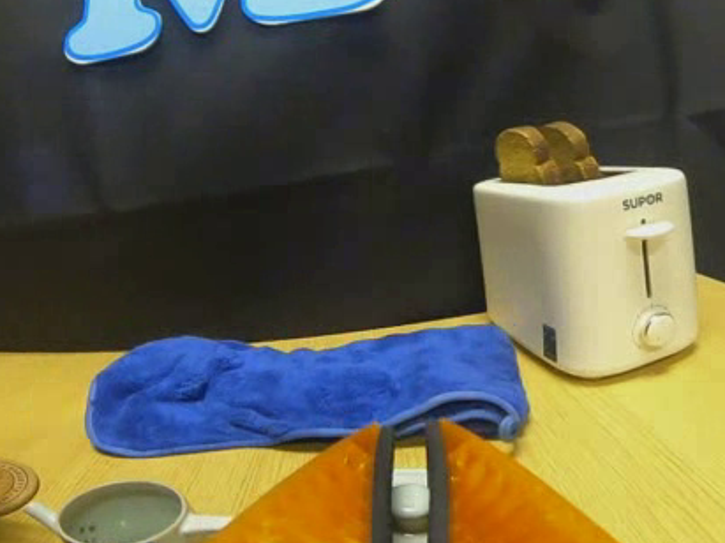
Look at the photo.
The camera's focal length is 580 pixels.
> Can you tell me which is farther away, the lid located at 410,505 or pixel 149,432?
pixel 149,432
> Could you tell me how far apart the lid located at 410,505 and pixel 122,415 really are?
35.7 centimeters
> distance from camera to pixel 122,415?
39.9 centimeters
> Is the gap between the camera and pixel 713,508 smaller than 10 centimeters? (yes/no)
no
